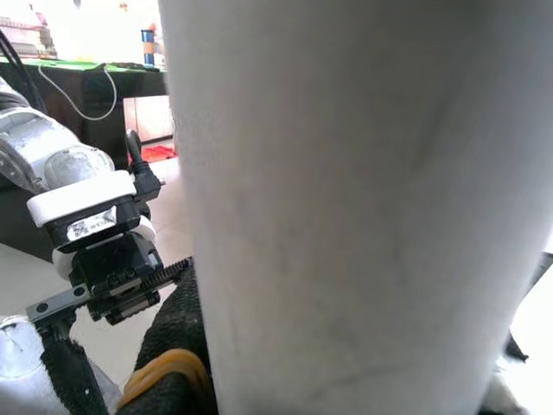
Does pixel <414, 248> lie beyond 1.3 inches of the camera? Answer yes or no.
yes

For this photo, is pixel <220, 79> or pixel <75, 272> closer to the camera?
pixel <220, 79>

Can you tell how far pixel <196, 389> is from the camera? Use inches.
2.5

Tell me the distance between the camera and pixel <497, 217>. Use inches.
2.2

Checking: how far is pixel <79, 257> from my camera right now? Use inches.
8.0

